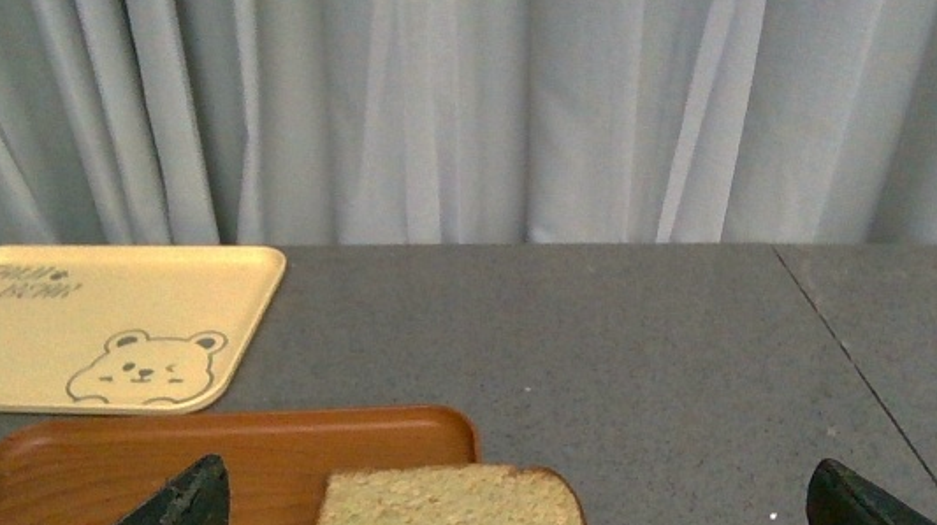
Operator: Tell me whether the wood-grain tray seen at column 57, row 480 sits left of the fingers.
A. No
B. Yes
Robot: B
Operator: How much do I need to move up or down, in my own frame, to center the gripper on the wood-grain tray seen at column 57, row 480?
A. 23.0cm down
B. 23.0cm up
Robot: A
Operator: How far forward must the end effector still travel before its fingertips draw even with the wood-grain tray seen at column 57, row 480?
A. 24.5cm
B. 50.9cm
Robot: A
